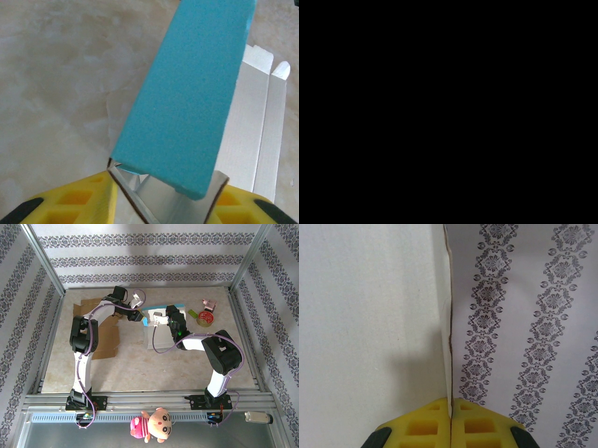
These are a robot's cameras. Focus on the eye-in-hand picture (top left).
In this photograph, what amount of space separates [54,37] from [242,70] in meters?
0.28

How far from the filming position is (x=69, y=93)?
198 millimetres

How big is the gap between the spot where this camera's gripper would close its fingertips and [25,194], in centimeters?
12.1

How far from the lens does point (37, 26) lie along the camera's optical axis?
0.728ft

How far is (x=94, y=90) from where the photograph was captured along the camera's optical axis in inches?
8.19

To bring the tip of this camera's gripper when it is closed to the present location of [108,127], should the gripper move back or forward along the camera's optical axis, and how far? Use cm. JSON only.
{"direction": "forward", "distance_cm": 10.1}

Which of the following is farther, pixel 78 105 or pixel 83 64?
pixel 83 64

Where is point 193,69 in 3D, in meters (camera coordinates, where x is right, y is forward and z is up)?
(0.018, 0.069, 0.017)

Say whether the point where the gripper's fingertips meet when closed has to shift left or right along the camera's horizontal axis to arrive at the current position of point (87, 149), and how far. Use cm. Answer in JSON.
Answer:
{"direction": "left", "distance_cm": 5.9}

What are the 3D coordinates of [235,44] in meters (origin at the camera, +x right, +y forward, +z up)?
(0.035, 0.072, 0.027)

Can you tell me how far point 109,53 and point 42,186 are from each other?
0.545ft

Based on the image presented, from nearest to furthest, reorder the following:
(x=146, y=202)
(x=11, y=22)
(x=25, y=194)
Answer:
(x=146, y=202) < (x=25, y=194) < (x=11, y=22)

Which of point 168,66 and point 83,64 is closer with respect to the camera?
point 168,66

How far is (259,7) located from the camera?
15.67 inches

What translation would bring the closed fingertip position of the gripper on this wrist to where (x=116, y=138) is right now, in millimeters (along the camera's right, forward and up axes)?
(-32, 98, 8)

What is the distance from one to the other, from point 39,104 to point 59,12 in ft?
0.45

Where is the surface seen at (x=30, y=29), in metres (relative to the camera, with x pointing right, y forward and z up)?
(-0.139, 0.217, 0.100)

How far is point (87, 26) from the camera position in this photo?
0.799 feet

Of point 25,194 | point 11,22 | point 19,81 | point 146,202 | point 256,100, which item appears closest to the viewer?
point 146,202

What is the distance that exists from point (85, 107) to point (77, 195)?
0.445 ft

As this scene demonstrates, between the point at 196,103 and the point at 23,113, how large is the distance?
179 millimetres

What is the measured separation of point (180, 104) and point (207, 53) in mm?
25

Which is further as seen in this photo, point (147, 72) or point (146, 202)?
point (147, 72)

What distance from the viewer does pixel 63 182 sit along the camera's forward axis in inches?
6.40

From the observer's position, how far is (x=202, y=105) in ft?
0.20

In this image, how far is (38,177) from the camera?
159 millimetres

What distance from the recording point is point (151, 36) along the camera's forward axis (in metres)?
0.27
